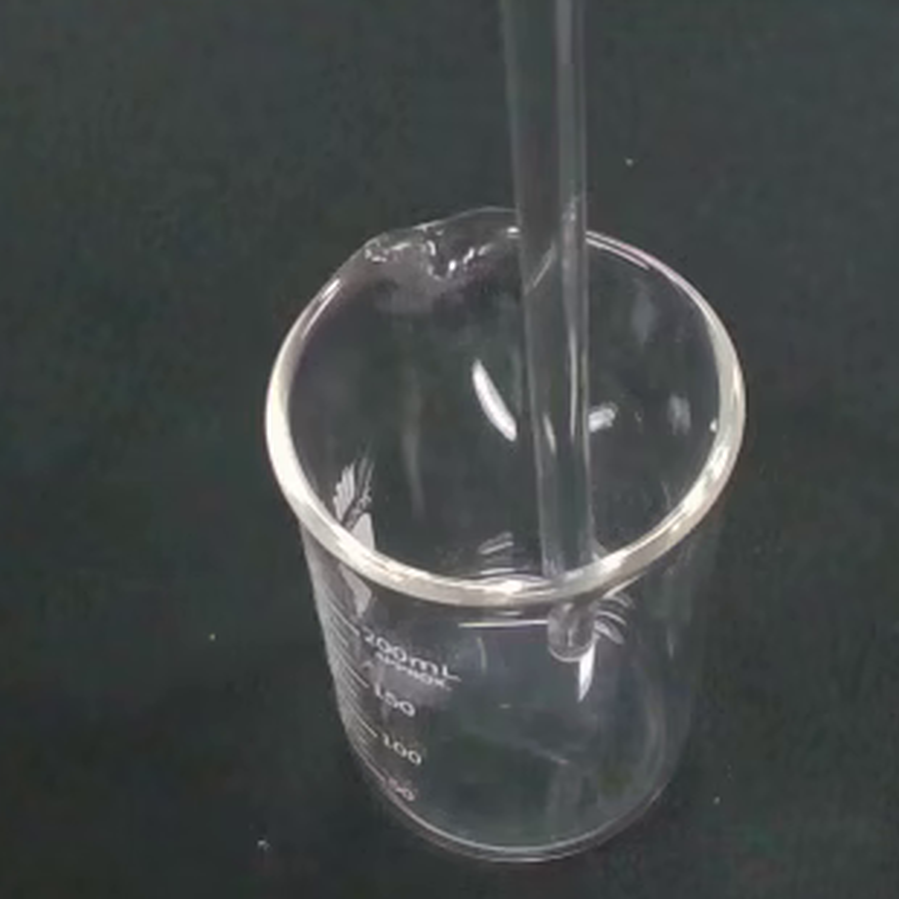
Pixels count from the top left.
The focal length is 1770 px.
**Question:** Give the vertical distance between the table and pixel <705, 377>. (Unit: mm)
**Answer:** 97

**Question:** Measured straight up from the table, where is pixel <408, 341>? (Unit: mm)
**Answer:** 80

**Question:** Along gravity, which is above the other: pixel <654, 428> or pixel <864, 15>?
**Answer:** pixel <654, 428>

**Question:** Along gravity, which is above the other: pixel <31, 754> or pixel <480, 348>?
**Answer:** pixel <480, 348>

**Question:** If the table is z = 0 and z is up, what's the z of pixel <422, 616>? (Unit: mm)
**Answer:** 89

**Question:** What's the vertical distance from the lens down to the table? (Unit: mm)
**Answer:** 304

